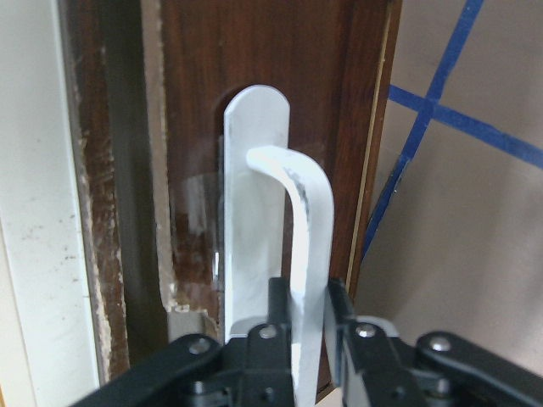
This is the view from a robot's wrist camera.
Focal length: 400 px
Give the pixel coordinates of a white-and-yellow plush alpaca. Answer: Not in view
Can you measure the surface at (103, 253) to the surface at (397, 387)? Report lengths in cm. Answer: 13.1
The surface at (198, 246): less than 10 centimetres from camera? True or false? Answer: False
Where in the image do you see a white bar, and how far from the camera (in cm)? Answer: (310, 221), 12.9 centimetres
